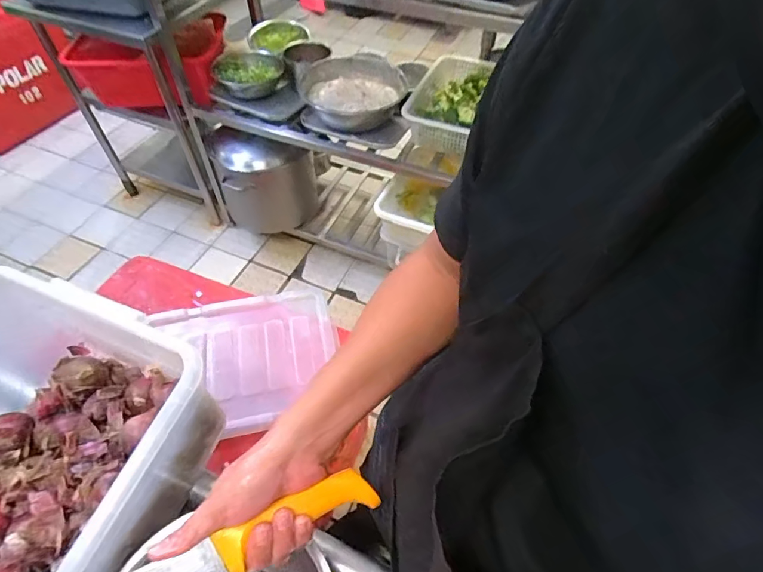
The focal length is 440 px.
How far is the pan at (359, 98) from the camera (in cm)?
142.9
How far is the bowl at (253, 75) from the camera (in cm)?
149.6
